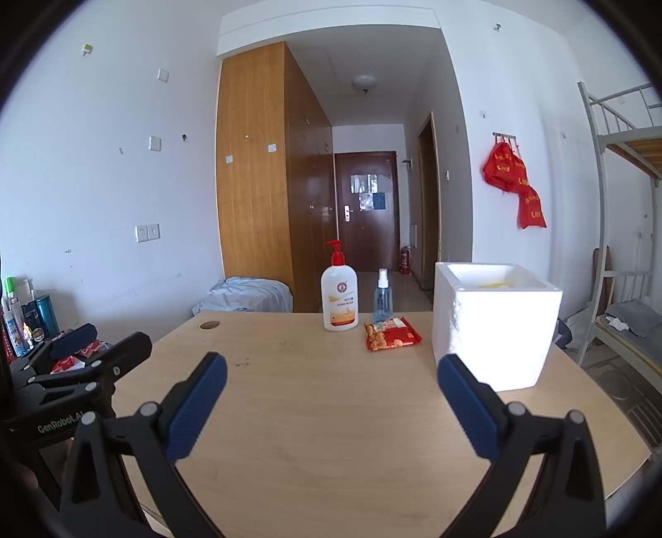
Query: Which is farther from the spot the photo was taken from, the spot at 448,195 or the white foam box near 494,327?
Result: The spot at 448,195.
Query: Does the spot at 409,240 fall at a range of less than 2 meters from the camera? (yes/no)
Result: No.
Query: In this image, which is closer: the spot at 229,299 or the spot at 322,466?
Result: The spot at 322,466.
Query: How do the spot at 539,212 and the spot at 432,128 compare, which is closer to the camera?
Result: The spot at 539,212.
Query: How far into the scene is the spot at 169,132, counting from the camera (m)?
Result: ~1.12 meters.
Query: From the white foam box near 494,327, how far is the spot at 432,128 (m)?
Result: ~2.46 meters.
